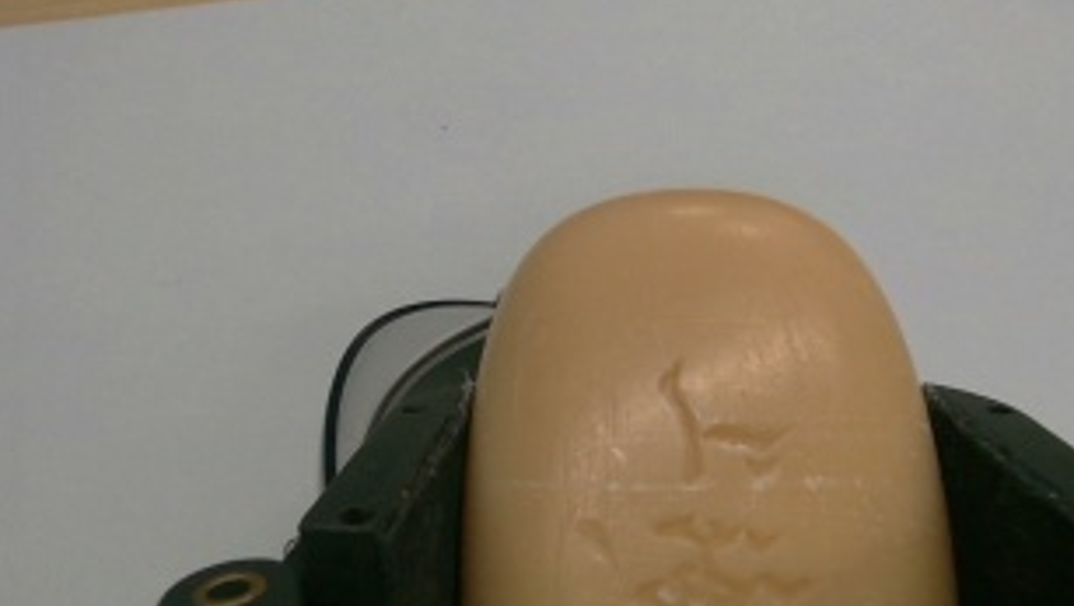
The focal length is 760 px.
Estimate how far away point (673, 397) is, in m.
0.078
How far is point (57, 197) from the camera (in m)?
0.231
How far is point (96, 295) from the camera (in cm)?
21.3
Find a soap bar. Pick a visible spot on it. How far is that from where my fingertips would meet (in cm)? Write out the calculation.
Where the fingertips would meet: pixel (680, 446), depth ≈ 11.4 cm
Soap bar: pixel (711, 586), depth ≈ 7.2 cm
Forward = object depth - fingertip depth = 7.2 - 11.4 = -4.2 cm
Right of the fingertips ≈ -0.1 cm
Down from the fingertips ≈ 1.1 cm
Total distance = √(forward² + right² + down²) = √((-4.2)² + (-0.1)² + 1.1²) = 4.3 cm
